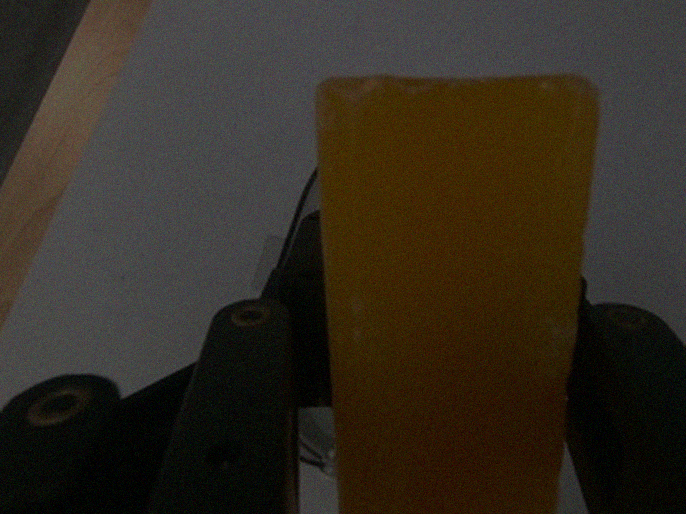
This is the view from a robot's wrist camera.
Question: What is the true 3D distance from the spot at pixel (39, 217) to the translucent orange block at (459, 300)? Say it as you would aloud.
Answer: twelve inches

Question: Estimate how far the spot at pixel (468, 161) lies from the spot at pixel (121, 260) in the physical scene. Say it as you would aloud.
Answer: nine inches

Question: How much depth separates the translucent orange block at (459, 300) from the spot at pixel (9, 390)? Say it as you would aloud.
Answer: seven inches

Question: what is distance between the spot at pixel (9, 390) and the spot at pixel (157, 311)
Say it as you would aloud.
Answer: four inches

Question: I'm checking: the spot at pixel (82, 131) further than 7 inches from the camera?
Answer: yes

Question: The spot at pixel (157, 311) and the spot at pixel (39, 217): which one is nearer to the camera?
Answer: the spot at pixel (157, 311)

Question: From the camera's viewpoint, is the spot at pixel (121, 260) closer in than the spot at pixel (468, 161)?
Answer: no

